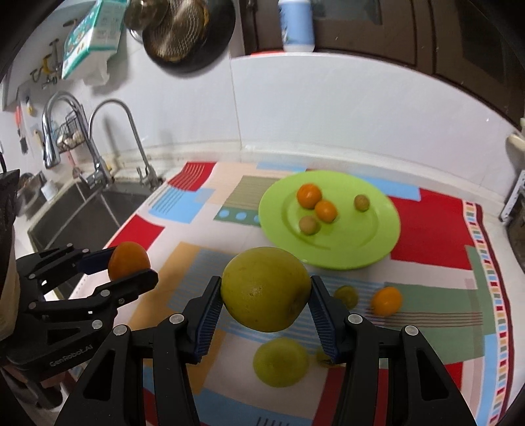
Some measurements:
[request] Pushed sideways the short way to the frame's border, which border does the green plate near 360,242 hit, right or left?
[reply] right
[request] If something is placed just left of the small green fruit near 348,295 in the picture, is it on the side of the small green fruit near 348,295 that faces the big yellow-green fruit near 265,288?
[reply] yes
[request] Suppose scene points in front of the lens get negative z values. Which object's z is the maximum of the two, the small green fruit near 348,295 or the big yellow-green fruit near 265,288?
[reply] the big yellow-green fruit
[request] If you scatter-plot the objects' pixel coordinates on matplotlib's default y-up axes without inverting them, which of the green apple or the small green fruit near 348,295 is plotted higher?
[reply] the green apple
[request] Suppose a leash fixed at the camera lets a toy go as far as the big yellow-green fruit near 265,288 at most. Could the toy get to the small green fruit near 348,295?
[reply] no
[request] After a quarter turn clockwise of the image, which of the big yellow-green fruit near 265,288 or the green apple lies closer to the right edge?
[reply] the big yellow-green fruit
